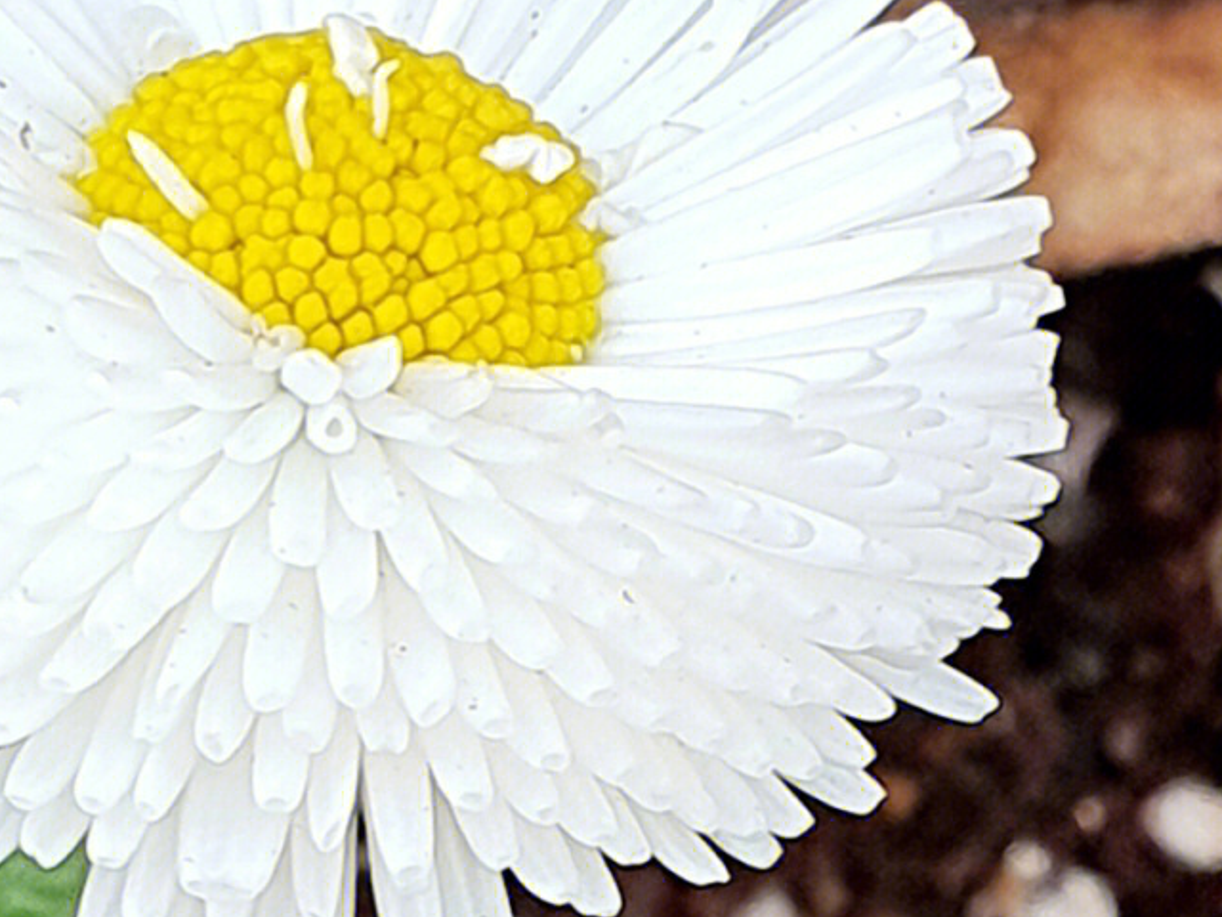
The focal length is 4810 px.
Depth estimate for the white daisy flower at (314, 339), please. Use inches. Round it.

5

